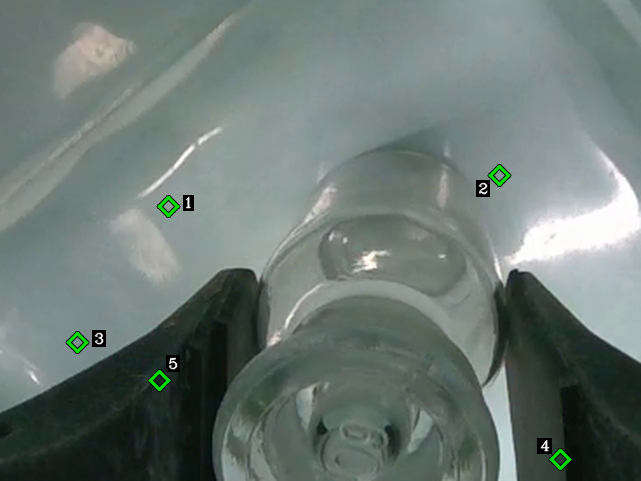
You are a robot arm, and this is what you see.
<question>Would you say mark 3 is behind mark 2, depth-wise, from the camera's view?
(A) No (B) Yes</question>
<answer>(B)</answer>
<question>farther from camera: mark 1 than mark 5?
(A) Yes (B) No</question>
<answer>(A)</answer>
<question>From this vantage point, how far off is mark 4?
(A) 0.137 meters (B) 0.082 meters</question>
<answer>(B)</answer>
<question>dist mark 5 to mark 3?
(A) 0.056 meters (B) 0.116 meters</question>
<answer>(B)</answer>
